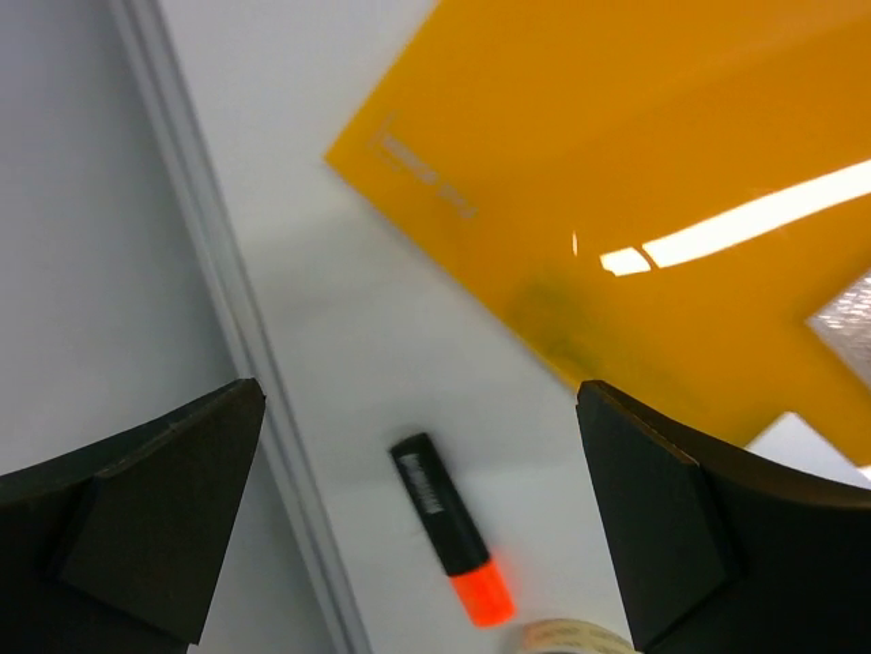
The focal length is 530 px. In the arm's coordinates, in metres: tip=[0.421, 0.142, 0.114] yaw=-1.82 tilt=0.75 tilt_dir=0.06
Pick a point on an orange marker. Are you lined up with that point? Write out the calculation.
Orange marker: at (447, 525)
Going straight down, the gripper lands at: (490, 329)
Offset right in the image ≈ -0.020 m
Offset up in the image ≈ -0.099 m
Image right, in the arm's axes = (cos(yaw), sin(yaw)) = (cos(-1.82), sin(-1.82)) = (-0.247, -0.969)
Image up, in the arm's axes = (-sin(yaw), cos(yaw)) = (0.969, -0.247)
Move = offset right × image right + offset up × image up = -0.020 × (-0.247, -0.969) + (-0.099) × (0.969, -0.247) = (-0.091, 0.044) m
Goal = tip + move = (0.421, 0.142) + (-0.091, 0.044) = (0.330, 0.186) m
Distance to move = √((-0.091)² + 0.044²) = 0.101 m
Lined up (within 0.02 m)? 0.101 ≥ 0.02, so no
